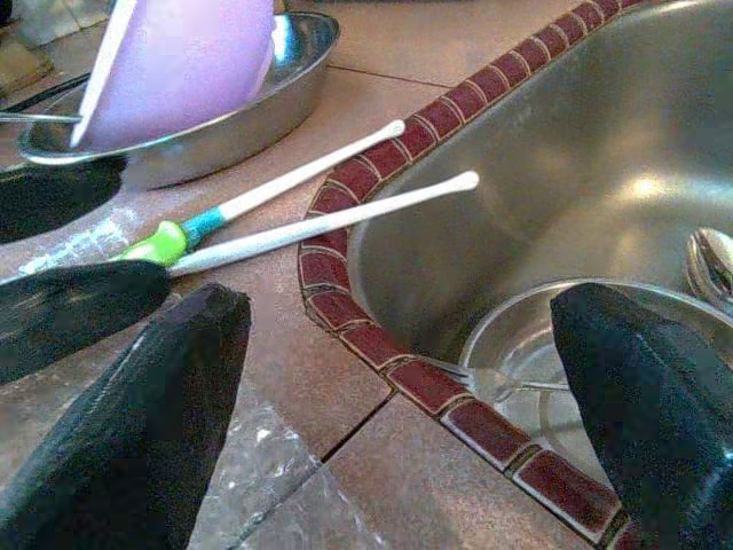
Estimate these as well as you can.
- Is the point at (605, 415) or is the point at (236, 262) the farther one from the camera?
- the point at (236, 262)
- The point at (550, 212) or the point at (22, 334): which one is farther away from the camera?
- the point at (550, 212)
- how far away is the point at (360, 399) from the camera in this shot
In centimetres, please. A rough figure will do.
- approx. 12 centimeters
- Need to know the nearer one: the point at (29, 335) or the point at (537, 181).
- the point at (29, 335)
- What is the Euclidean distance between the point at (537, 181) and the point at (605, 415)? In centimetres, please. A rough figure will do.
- approx. 23 centimeters
